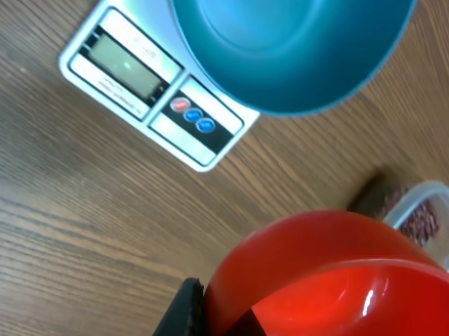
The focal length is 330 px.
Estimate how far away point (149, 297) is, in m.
0.361
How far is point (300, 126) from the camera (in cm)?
34.7
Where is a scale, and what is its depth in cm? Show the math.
Pixel: (127, 60)
Opposite edges: (89, 16), (246, 130)
Span in the image = √((246 − 89)² + (130 − 16)²) = 194 px
Actual span ≈ 15.1 cm
Depth = focal length × actual span ÷ span in the image = 330 × 15.1 ÷ 194 = 25.7 cm
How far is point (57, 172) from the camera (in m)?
0.277
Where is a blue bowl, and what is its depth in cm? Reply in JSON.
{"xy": [289, 49], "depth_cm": 26.9}
